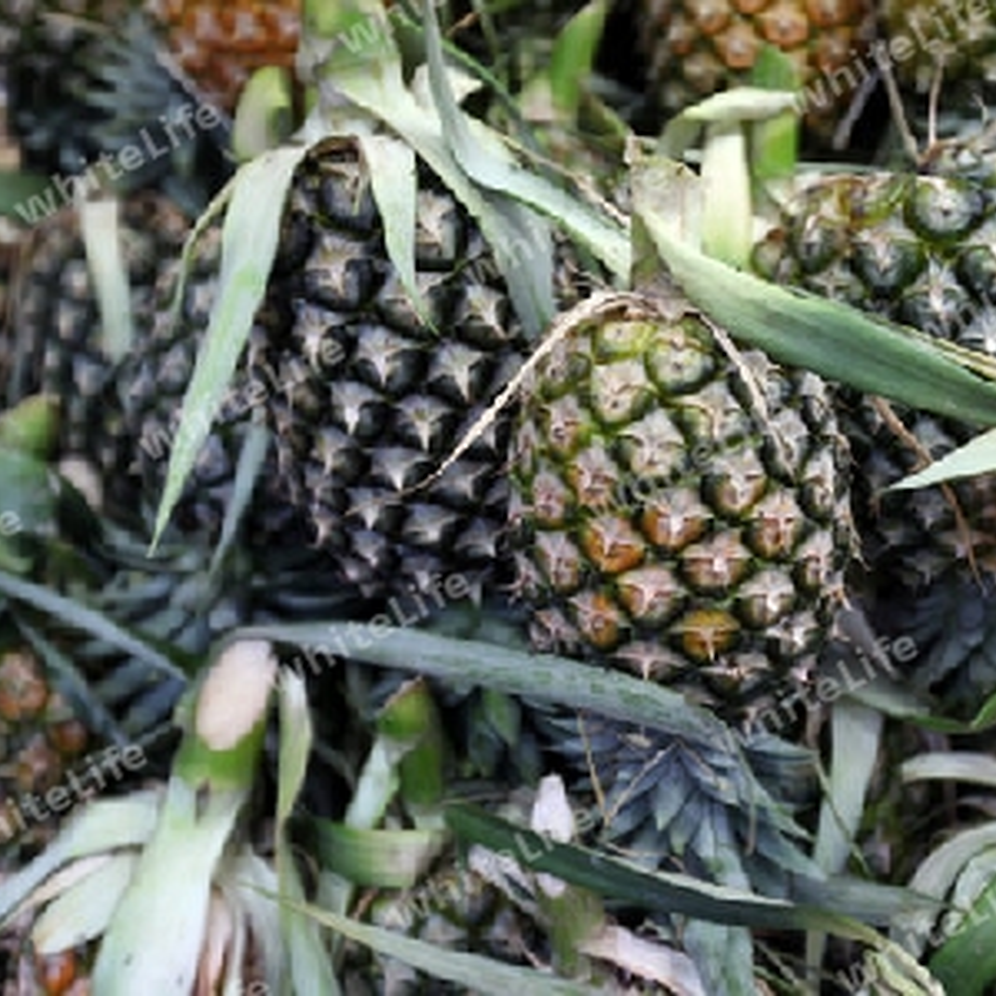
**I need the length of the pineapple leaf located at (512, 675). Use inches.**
Somewhere around 6.4 in.

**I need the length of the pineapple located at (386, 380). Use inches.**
Somewhere around 6.1 in.

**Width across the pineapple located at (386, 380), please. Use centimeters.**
Close to 9.3 cm.

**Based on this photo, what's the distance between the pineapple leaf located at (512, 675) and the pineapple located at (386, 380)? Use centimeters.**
That's roughly 11.3 cm.

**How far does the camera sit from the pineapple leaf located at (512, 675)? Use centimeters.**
83.1 cm or so.

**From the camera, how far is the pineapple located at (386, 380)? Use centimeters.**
Somewhere near 85.9 cm.

